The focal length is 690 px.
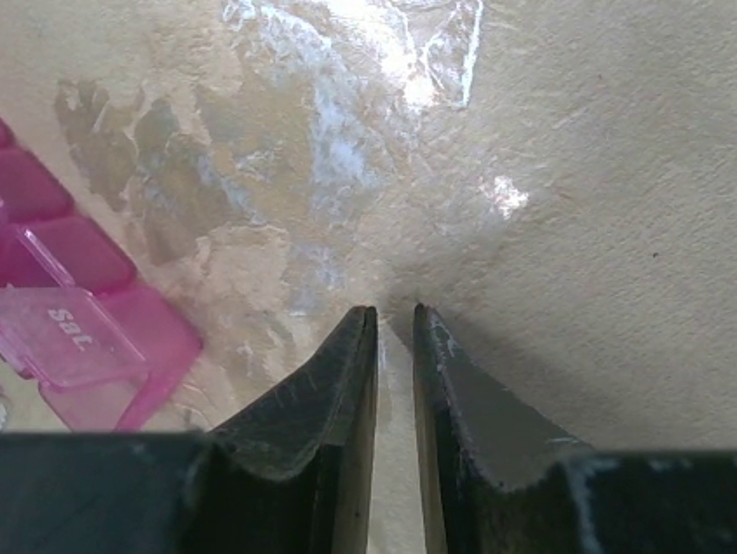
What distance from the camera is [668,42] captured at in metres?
0.117

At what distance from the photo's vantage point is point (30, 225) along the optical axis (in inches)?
7.13

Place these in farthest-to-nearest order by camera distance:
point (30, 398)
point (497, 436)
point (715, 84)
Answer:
1. point (30, 398)
2. point (715, 84)
3. point (497, 436)

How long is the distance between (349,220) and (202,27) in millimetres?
59

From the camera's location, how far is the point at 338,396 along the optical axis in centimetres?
9.4

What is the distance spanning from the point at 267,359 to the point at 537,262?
0.077 m

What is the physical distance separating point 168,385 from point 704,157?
0.138 meters

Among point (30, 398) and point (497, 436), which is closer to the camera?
point (497, 436)

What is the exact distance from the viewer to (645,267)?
13.0 centimetres

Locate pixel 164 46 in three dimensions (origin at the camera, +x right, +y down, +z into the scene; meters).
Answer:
(-0.050, -0.057, 0.168)

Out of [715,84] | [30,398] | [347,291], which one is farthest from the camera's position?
[30,398]

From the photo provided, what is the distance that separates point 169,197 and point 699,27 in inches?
5.14

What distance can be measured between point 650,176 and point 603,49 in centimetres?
2.5

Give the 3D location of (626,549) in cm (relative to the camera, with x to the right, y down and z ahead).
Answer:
(1.2, 1.2, 3.1)

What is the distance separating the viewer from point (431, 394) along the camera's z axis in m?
0.098

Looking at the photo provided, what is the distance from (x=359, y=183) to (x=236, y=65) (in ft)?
0.137

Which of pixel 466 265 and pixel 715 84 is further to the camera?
pixel 466 265

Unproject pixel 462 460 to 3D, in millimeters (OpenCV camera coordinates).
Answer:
(9, 18, 67)

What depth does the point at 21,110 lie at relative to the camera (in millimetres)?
198

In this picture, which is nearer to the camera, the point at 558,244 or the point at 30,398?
the point at 558,244

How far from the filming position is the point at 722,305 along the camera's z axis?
126 millimetres

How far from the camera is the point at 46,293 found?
172 mm

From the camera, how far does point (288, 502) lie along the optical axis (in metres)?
0.048
